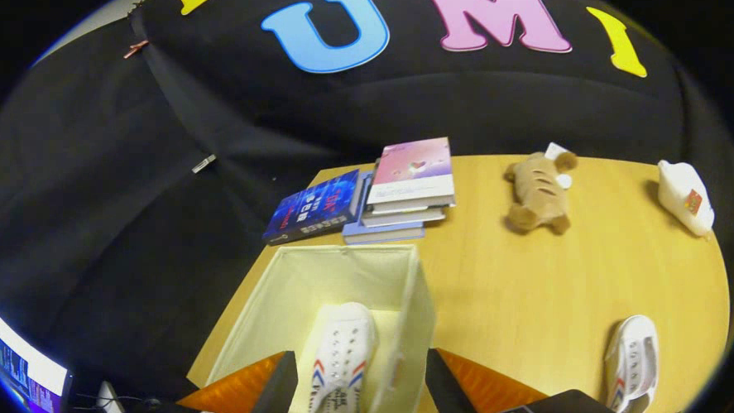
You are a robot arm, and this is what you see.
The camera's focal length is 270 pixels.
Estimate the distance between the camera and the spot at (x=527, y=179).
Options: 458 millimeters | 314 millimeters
458 millimeters
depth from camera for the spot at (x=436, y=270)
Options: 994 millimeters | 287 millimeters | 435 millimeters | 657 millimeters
435 millimeters
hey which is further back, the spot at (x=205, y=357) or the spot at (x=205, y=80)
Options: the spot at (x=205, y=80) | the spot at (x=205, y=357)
the spot at (x=205, y=80)
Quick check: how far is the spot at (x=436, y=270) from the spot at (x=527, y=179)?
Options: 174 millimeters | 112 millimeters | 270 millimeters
270 millimeters
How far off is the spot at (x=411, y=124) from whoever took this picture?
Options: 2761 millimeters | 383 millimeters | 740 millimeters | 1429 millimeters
740 millimeters
